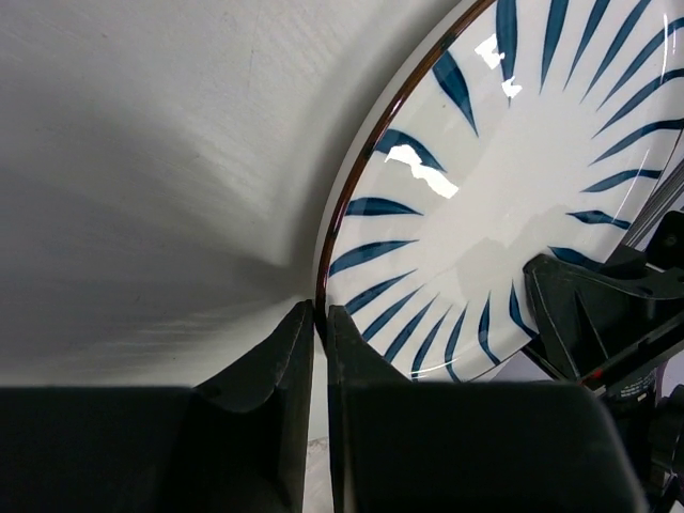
### Which one is farther, camera-wise: the point at (202, 169) or the point at (394, 276)?
point at (394, 276)

### Between the point at (266, 16) and the point at (429, 171), how much farther out is the latter, in m? Digits only.
0.064

### What's the camera's distance to the point at (472, 299), in m? Digits only.
0.208

### Estimate the distance between the camera and the point at (601, 197). Report lengths in m. Digits only.
0.222

### how far away is the point at (171, 243) from the camera in this shot
Report lengths in m. Digits only.
0.102

